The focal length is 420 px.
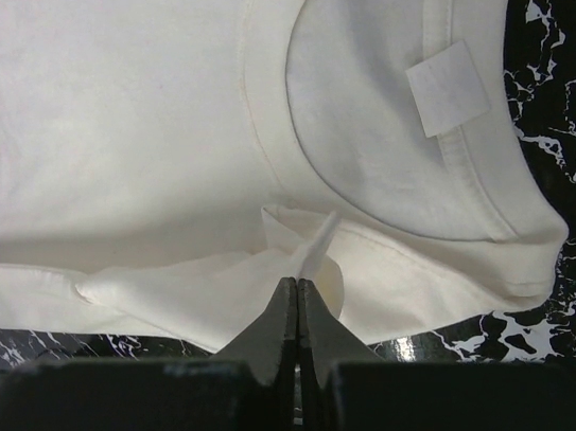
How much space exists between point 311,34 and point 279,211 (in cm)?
9.6

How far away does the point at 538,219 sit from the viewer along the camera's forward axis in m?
0.181

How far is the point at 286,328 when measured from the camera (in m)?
0.096

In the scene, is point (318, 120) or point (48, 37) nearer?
point (318, 120)

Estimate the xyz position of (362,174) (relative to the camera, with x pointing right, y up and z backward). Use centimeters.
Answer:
(3.7, 2.0, -20.7)

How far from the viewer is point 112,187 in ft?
0.942

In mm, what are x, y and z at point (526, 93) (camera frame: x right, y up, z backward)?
(94, 48, -161)

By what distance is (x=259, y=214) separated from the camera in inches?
9.75

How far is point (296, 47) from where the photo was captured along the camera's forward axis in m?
0.187

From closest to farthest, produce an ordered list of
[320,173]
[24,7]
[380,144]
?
[380,144]
[320,173]
[24,7]

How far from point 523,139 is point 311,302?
120 mm

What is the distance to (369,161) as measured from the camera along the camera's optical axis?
0.202m

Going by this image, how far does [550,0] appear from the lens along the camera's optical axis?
14.4 cm

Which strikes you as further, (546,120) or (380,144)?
(380,144)

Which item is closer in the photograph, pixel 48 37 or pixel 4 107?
pixel 48 37

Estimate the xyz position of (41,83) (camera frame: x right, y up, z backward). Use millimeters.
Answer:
(-151, 81, -261)

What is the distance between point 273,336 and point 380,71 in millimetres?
130

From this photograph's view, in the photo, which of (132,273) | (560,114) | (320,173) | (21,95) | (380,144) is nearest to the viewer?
(560,114)

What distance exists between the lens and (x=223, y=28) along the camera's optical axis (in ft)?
0.644

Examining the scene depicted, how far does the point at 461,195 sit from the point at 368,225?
50 mm

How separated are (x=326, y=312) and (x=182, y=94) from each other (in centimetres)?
16.1

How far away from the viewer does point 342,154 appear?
0.206 m

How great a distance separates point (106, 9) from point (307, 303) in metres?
0.189
